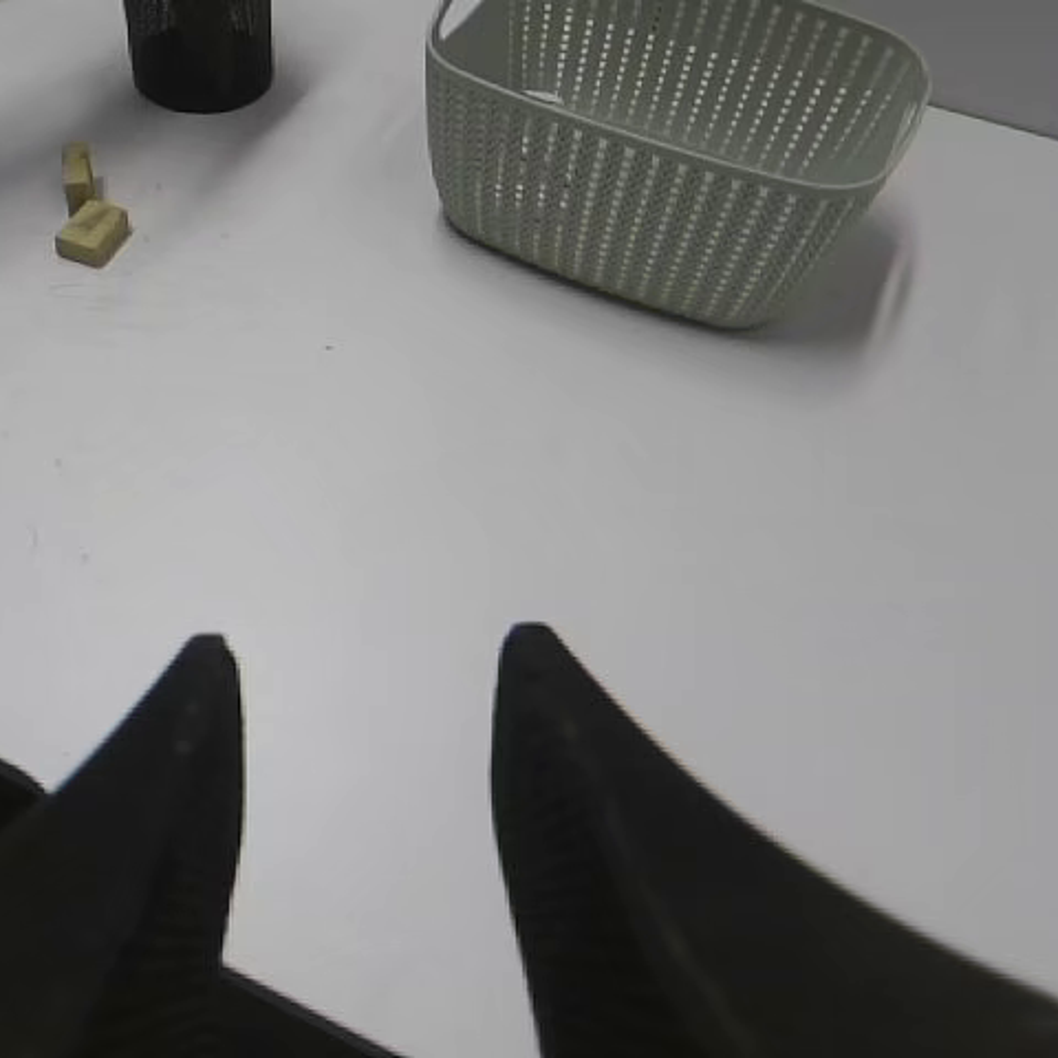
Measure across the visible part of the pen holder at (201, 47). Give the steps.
True size ≈ 7.5 cm
Edge pixels: (131, 57), (272, 57)
Apparent size = 272 - 131 = 141 px
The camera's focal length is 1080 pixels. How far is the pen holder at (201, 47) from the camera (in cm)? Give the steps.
Depth = focal length × true size / apparent size = 1080 × 7.5 / 141 = 57.4 cm
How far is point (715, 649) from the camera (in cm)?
39.0
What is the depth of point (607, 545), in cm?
41.6
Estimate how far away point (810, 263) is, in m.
0.454
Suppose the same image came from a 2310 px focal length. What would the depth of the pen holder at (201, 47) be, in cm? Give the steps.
Depth = focal length × true size / apparent size = 2310 × 7.5 / 141 = 122.9 cm
